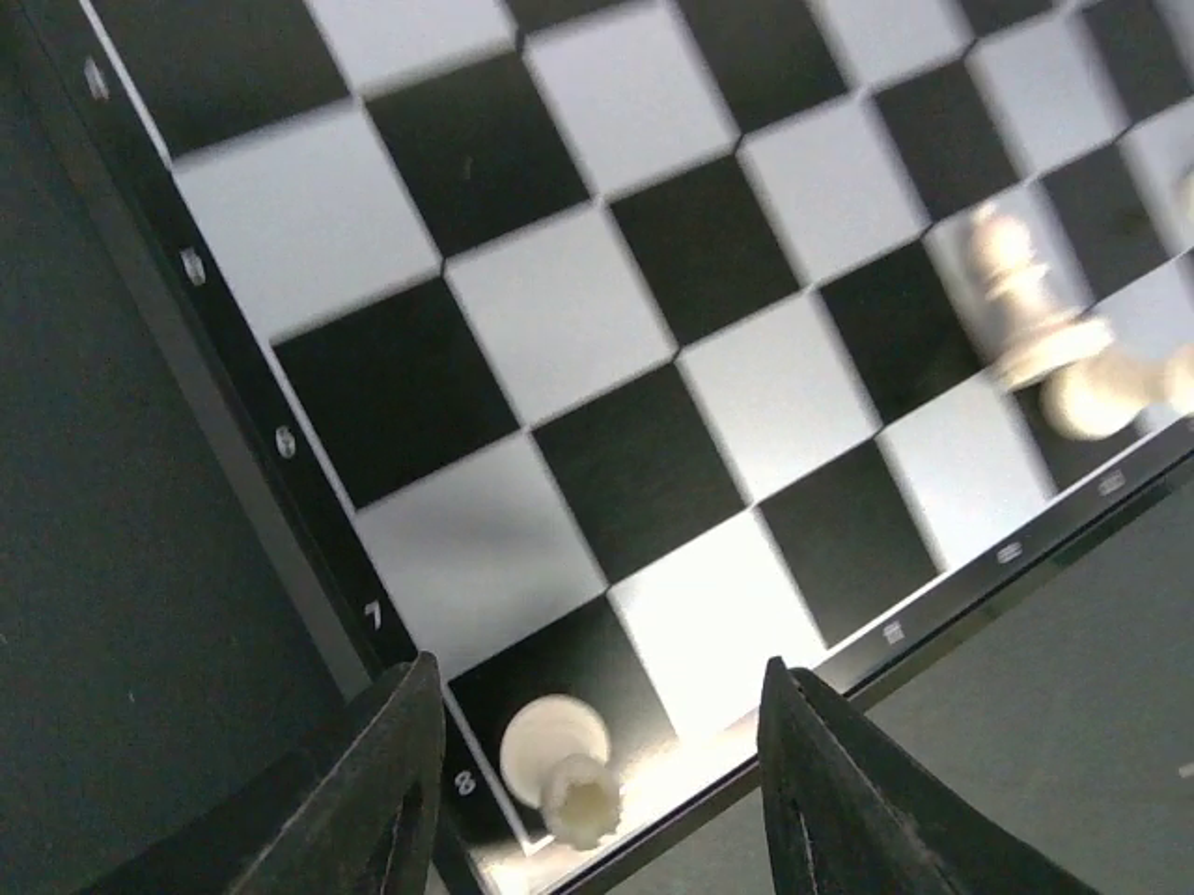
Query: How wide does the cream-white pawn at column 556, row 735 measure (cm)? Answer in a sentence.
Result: The cream-white pawn at column 556, row 735 measures 1.7 cm across.
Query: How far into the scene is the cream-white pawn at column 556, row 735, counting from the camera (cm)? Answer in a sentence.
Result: The cream-white pawn at column 556, row 735 is at a depth of 11.6 cm.
